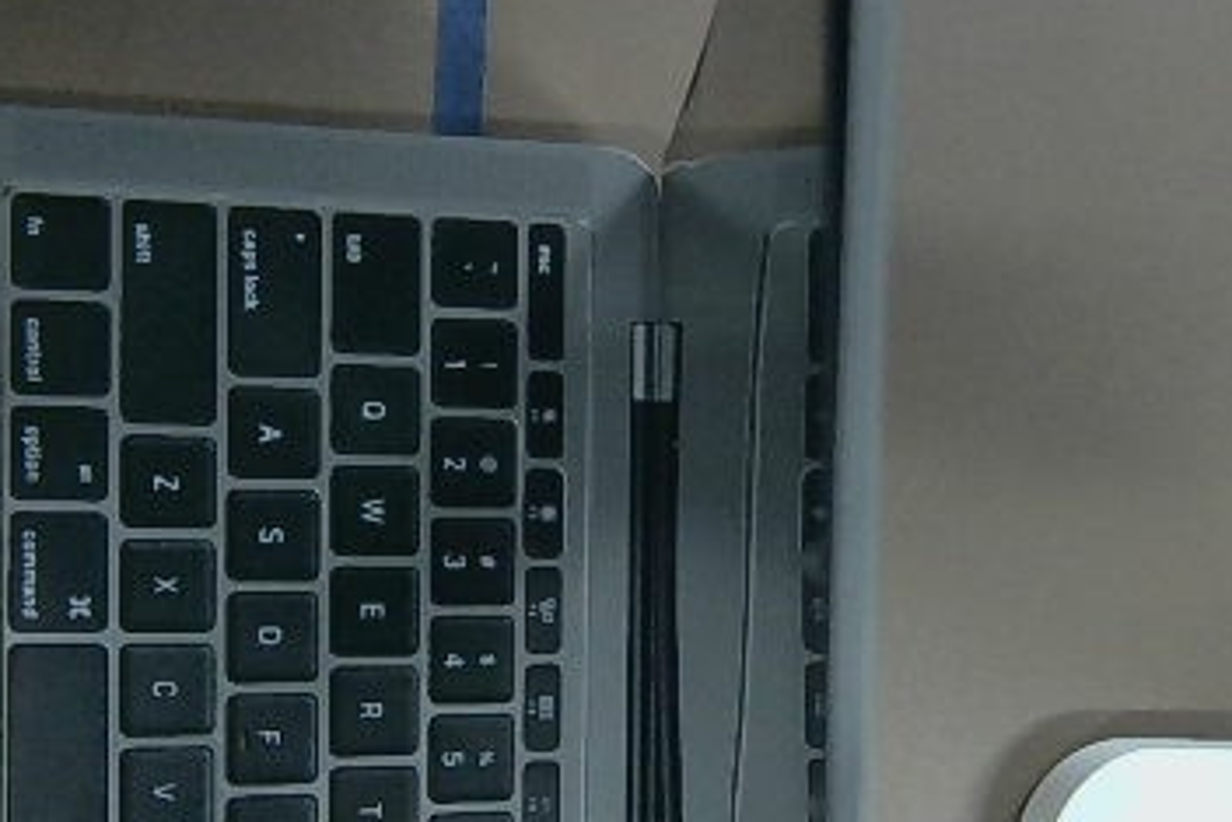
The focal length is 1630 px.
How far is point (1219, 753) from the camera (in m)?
0.372
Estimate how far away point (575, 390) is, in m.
0.327
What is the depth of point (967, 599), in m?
0.364
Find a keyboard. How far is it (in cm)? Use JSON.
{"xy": [292, 788], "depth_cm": 31.1}
